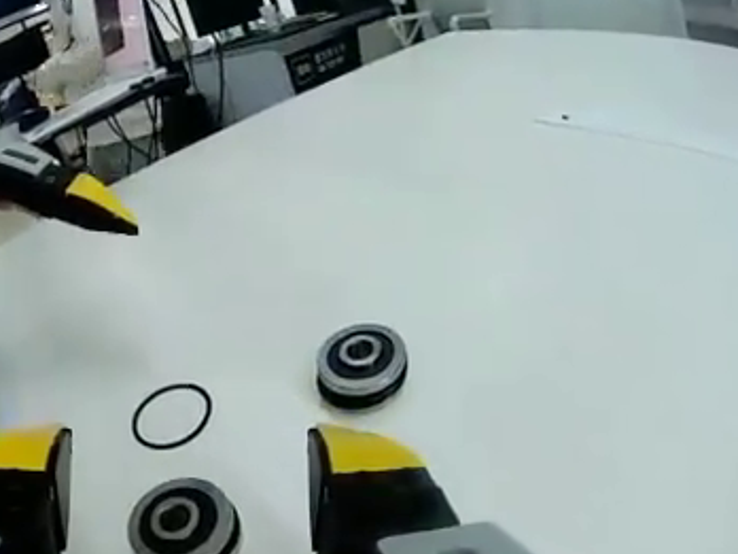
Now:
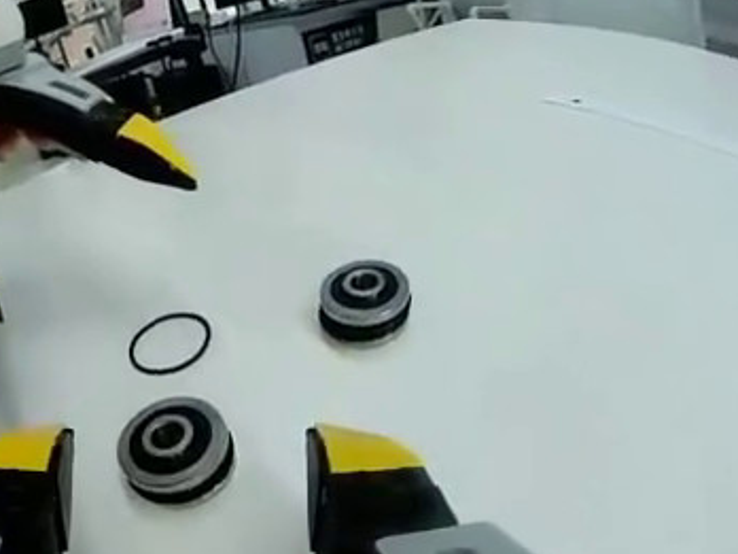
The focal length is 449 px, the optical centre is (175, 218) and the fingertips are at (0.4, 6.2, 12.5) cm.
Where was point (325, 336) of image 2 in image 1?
[324, 404]
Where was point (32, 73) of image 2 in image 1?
out of view
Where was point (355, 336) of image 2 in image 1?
[353, 404]
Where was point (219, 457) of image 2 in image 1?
[226, 535]
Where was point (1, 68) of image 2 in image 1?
out of view
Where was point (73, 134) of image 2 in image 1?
[28, 196]
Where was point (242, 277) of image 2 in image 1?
[237, 340]
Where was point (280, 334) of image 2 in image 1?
[278, 399]
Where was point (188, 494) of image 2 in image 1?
out of view
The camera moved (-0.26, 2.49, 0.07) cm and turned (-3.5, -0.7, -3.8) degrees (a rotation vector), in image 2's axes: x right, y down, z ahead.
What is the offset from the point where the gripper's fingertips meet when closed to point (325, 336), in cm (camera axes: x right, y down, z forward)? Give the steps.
Match in image 1: (324, 404)
Lens distortion: too large to triangulate
Depth ~ 19.2 cm
Right of the camera ~ 6.9 cm
Down from the camera ~ 5.4 cm
Offset = (right, down, depth) - fingertips = (6.9, 5.4, 19.2) - (0.4, 6.2, 12.5) = (6.5, -0.8, 6.7) cm
Would the fingertips close on that exact spot? no
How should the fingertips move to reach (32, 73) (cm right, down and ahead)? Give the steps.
Match in image 1: out of view, so can't triangulate
Depth ~ 23.7 cm
Right of the camera ~ -8.1 cm
Down from the camera ~ -8.3 cm
Offset = (right, down, depth) - fingertips = (-8.1, -8.3, 23.7) - (0.4, 6.2, 12.5) = (-8.5, -14.5, 11.2) cm
Would the fingertips close on that exact spot? no
